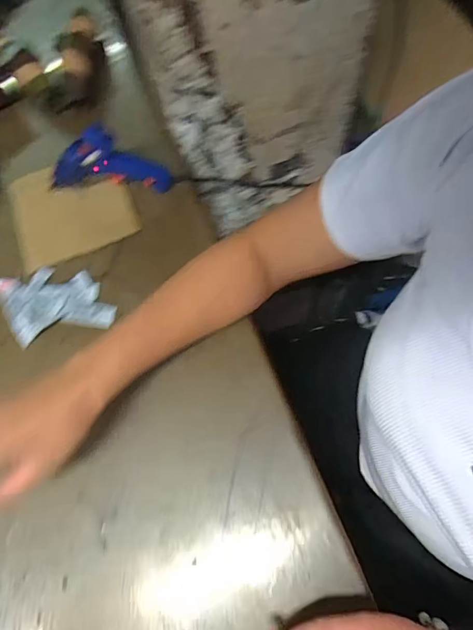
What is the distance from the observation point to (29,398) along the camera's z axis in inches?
12.24

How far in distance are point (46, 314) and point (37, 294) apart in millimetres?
29

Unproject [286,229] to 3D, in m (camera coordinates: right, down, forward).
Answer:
(0.044, -0.076, 0.360)

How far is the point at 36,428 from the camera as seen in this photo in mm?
309

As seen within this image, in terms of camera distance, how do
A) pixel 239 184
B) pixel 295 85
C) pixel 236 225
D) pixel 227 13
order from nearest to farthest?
pixel 227 13
pixel 295 85
pixel 239 184
pixel 236 225

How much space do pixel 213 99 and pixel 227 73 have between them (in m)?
0.029

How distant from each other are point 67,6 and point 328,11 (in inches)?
18.81

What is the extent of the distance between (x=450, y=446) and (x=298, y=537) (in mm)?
177

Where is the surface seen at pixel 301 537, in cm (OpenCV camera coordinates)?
(5.7, 19.5, 35.9)

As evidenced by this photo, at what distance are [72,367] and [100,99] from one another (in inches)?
15.73

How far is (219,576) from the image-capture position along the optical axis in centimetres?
35.1

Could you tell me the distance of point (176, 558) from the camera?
14.06 inches

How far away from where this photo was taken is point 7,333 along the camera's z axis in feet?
1.472

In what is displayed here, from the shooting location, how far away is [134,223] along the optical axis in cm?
47.1

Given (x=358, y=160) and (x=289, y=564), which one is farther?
(x=289, y=564)

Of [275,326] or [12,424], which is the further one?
[275,326]

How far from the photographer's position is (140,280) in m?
0.461

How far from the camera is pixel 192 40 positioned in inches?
13.61

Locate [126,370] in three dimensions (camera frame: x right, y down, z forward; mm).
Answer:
(-92, 46, 340)

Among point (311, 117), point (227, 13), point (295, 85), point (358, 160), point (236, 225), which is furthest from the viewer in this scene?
point (236, 225)

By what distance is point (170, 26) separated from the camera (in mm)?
333

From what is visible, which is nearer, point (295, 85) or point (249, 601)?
point (249, 601)

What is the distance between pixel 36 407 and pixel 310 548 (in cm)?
25.7
